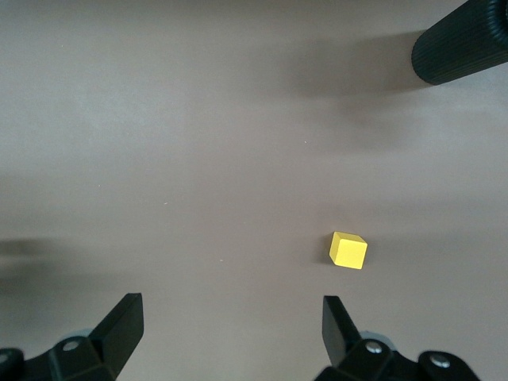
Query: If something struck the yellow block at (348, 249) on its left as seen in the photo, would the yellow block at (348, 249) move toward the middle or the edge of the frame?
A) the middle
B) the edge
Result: B) the edge
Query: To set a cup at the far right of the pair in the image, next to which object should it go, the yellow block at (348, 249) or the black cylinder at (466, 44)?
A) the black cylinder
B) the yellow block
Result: A) the black cylinder
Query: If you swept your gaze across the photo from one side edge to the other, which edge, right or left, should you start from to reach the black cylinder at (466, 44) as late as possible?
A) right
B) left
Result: B) left
